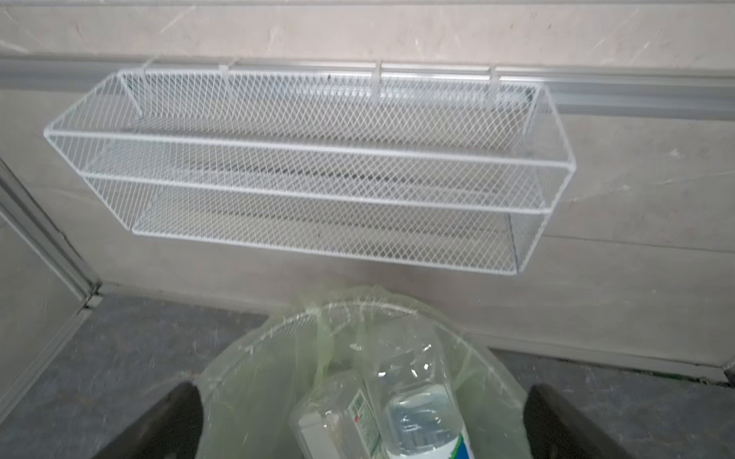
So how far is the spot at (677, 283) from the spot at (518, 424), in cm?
The segment joining the spot at (677, 283) and the spot at (518, 424) has a length of 38.0 cm.
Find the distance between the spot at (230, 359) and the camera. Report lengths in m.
From where the picture was taken, the spot at (230, 359) is about 0.277 m away.
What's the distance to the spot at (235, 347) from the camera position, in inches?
The spot at (235, 347) sits 11.1 in from the camera.
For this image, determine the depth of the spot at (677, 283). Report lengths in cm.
In this image, the depth of the spot at (677, 283) is roughly 46.2 cm.
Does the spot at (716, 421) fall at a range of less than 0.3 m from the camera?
no
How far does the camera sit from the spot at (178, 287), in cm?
The spot at (178, 287) lies at roughly 67.1 cm from the camera.
